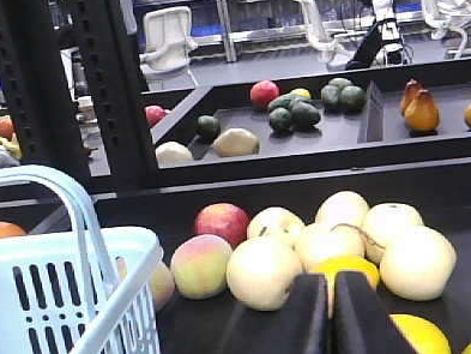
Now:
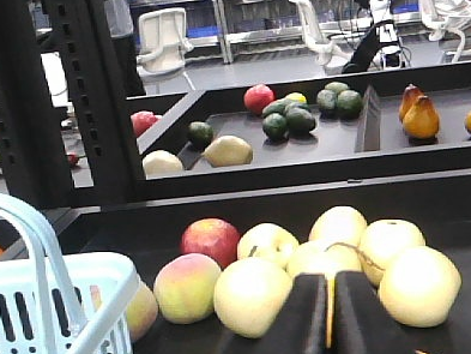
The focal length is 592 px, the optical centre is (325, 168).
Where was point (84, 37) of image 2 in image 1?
[102, 32]
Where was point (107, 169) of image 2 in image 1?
[123, 158]
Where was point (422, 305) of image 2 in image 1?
[420, 279]
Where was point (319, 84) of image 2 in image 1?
[323, 80]
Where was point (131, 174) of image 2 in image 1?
[145, 163]
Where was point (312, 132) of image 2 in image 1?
[316, 125]
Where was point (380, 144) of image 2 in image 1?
[382, 136]
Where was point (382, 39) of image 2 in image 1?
[385, 36]
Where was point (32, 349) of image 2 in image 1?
[63, 316]
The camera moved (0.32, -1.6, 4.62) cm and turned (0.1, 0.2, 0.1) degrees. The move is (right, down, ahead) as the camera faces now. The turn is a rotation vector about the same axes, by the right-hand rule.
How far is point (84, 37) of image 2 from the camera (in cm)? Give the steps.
Same point in image 1: (102, 32)
Lens distortion: small
With the camera's turn undone = (102, 32) rotated by (-0.1, -0.2, -0.1) degrees = (99, 33)
Parallax in x = 99 - 84 = 15 px
Pixels from centre = 99 - 325 = -226 px
Depth = (focal length * move right - pixels from centre * move ahead) / parallax = (592 * 0.32 - (-226) * 4.62) / 15 = (189.44 - (-1044.12)) / 15 = 1233.56 / 15 = 82.2 cm
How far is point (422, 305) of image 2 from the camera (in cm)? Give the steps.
Same point in image 1: (420, 279)
Lens distortion: small
With the camera's turn undone = (420, 279) rotated by (-0.1, -0.2, -0.1) degrees = (418, 280)
Parallax in y = 280 - 305 = -25 px
Pixels from centre = 280 - 168 = 112 px
Depth = (focal length * move down - pixels from centre * move ahead) / parallax = (592 * (-1.6) - 112 * 4.62) / (-25) = (-947.2 - 517.44) / (-25) = -1464.64 / (-25) = 58.6 cm
